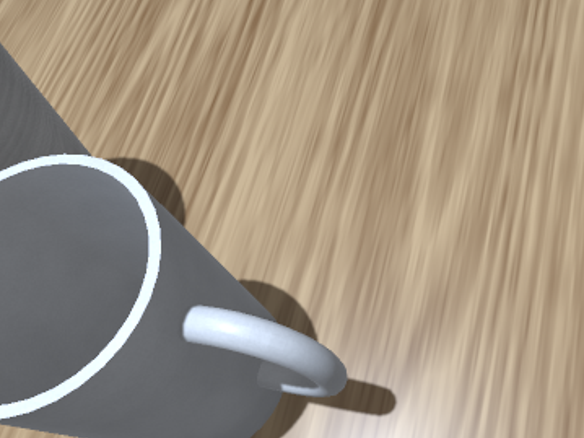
(1) From the camera, how far is the spot at (318, 163)?
Solution: Roughly 26.8 cm.
(2) From the camera, how far is the spot at (578, 179)?
Solution: Roughly 22.7 cm.
(3) From the camera, how far is the mug at (62, 300)?
Solution: Roughly 20.0 cm.
